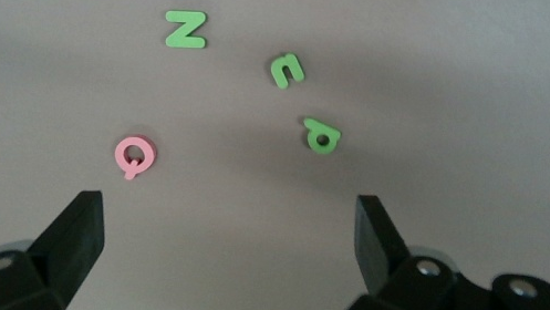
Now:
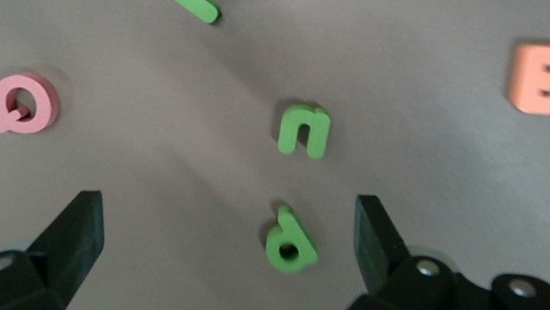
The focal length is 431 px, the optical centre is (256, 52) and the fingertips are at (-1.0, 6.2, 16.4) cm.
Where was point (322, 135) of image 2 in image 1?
[296, 66]
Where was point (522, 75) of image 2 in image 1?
out of view
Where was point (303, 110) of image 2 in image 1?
[278, 59]
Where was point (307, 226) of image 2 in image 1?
[323, 120]
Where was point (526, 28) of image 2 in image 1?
out of view
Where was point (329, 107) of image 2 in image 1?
[291, 50]
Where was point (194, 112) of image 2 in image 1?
[226, 99]
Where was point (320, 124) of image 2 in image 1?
[291, 60]
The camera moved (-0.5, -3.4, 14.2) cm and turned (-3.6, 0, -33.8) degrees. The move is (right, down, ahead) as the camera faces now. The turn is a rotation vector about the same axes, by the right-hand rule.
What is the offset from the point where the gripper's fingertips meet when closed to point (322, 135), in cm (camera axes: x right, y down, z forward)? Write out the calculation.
Same point in image 1: (296, 66)
Lens distortion: small
With the camera's turn undone = (296, 66) rotated by (3.6, 0, 33.8) degrees = (289, 60)
Parallax in y = 60 − 135 = -75 px
Pixels from centre = 60 − 52 = 8 px
Depth = (focal length × move down − pixels from centre × move ahead) / parallax = (431 × (-3.4) − 8 × 14.2) / (-75) = (-1465.4 − 113.6) / (-75) = -1579 / (-75) = 21.1 cm
Right of the camera = (x − centre x) × depth / focal length = (322 − 256) × 21.1 / 431 = 3.2 cm
Down from the camera = (y − centre y) × depth / focal length = (135 − 52) × 21.1 / 431 = 4.1 cm
Offset = (right, down, depth) − fingertips = (3.2, 4.1, 21.1) − (-1.0, 6.2, 16.4) = (4.2, -2.1, 4.7) cm
Is that point where the fingertips would close? no
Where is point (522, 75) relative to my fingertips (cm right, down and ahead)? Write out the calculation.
Same point in image 1: out of view, so can't triangulate
Depth by eye ≈ 19.6 cm
Right of the camera = (x − centre x) × depth / focal length = (522 − 256) × 19.6 / 431 = 12.1 cm
Down from the camera = (y − centre y) × depth / focal length = (75 − 52) × 19.6 / 431 = 1.0 cm
Offset = (right, down, depth) − fingertips = (12.1, 1.0, 19.6) − (-1.0, 6.2, 16.4) = (13.1, -5.2, 3.2) cm
Is that point where the fingertips would close? no
